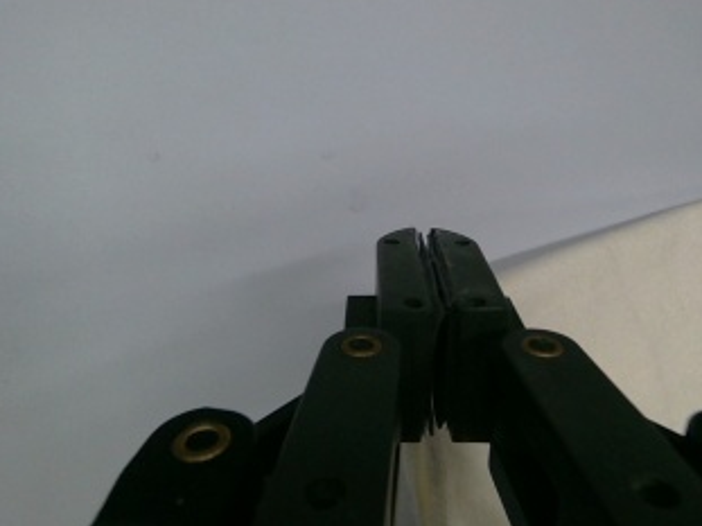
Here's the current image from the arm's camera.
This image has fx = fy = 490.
Does the camera see pixel (472, 484) from a shorter distance than pixel (651, 321)?
yes

How far off is pixel (109, 48) from whoever took this picture? Answer in a sentence.
The camera is 6.8in from pixel (109, 48).

Next: depth of pixel (28, 292) minus depth of pixel (332, 387). Answer in a sentence.
It's 2.7in farther away.

For my depth test, please say which of pixel (615, 111) and pixel (328, 414) is the farther object. Answer in a sentence.
Pixel (615, 111) sits farther back.

Roughly how far is pixel (328, 414) from pixel (332, 387) in the actual scene? Answer in a sentence.
My estimate is 0.2in.

Any idea how far pixel (615, 111) is from pixel (109, 48)? Tell me briefly.
Roughly 7.4in.

